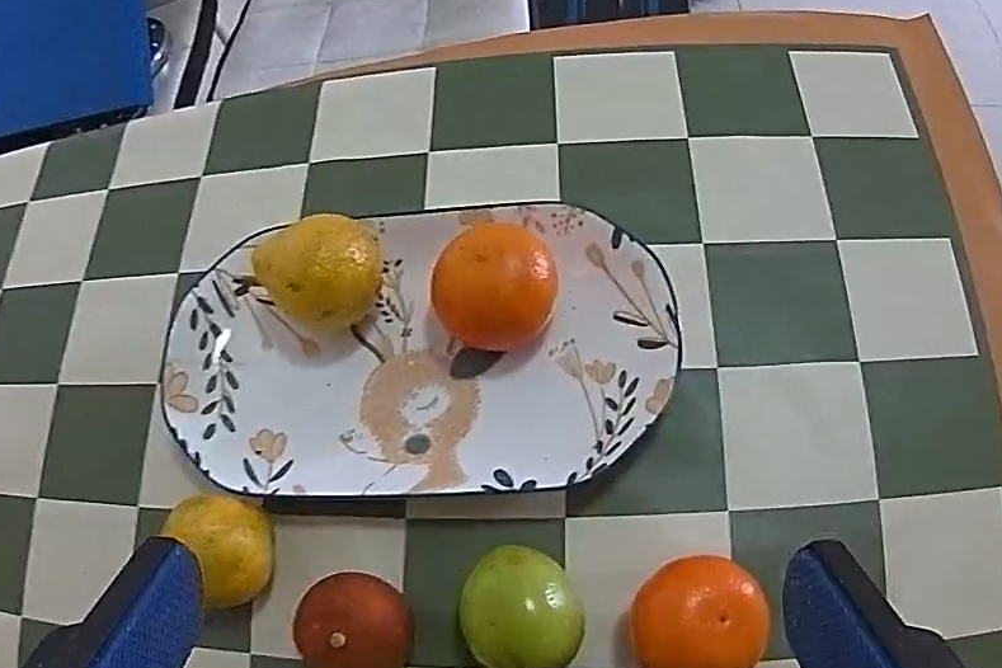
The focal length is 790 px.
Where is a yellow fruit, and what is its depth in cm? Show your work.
Position in the image: (321, 267)
Edges: (317, 215), (317, 327)
Span in the image = 327 - 215 = 112 px
True span ≈ 5.7 cm
Distance = focal length · true span / span in the image = 790 · 5.7 / 112 = 40.2 cm
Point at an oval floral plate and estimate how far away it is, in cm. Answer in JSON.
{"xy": [379, 405], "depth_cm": 40.8}
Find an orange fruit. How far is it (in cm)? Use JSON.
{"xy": [696, 617], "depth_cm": 30.7}
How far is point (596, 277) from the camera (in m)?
0.415
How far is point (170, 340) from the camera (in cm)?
41.9
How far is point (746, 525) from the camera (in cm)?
36.2
